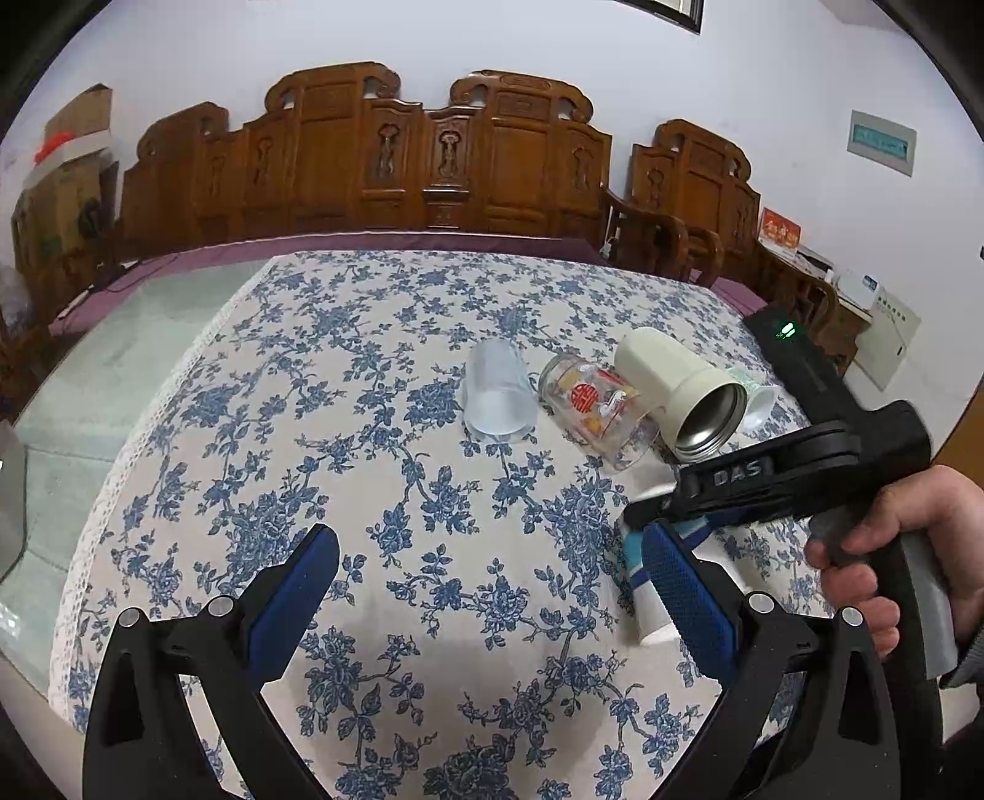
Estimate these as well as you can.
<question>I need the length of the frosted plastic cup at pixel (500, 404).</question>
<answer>9.1 cm</answer>
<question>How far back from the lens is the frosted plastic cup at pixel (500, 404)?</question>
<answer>31.4 cm</answer>
